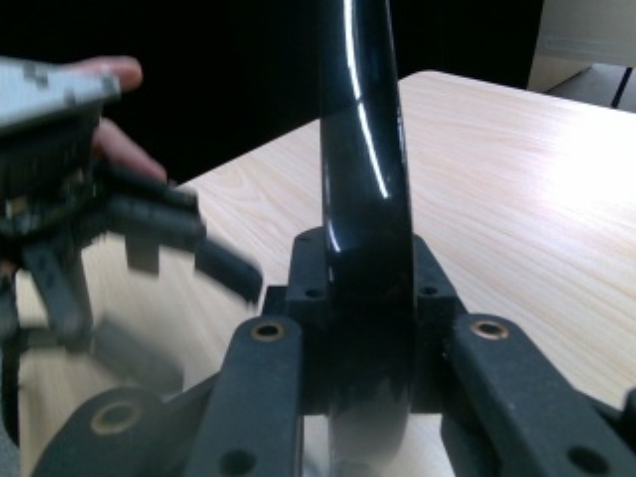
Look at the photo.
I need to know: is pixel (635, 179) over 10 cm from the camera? yep
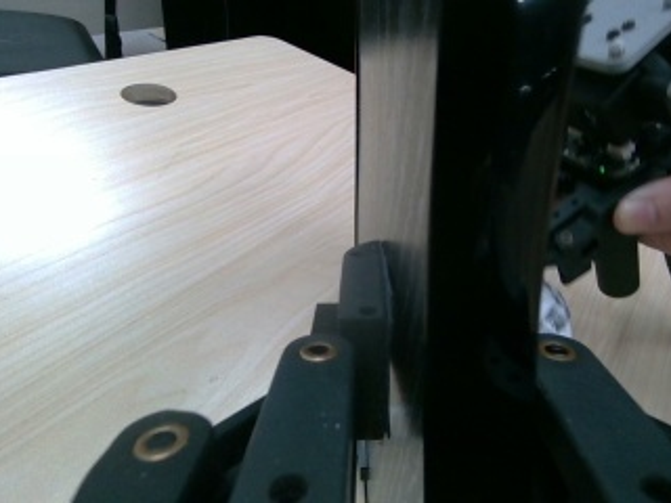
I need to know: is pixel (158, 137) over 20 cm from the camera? yep
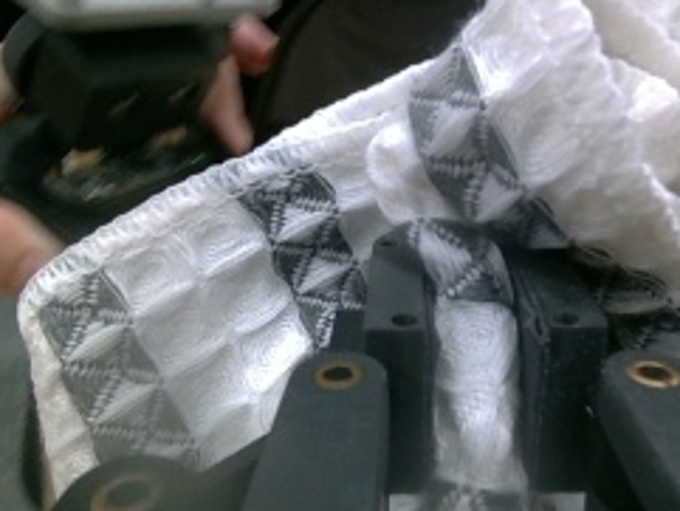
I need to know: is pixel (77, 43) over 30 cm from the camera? nope
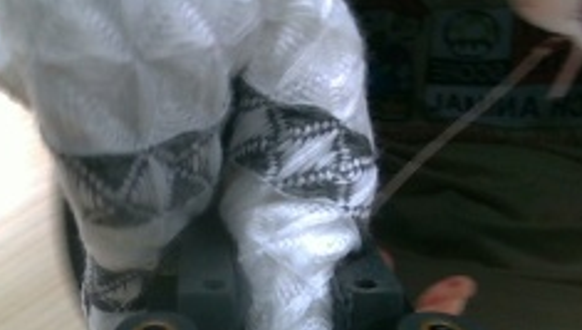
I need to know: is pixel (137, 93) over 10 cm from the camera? nope
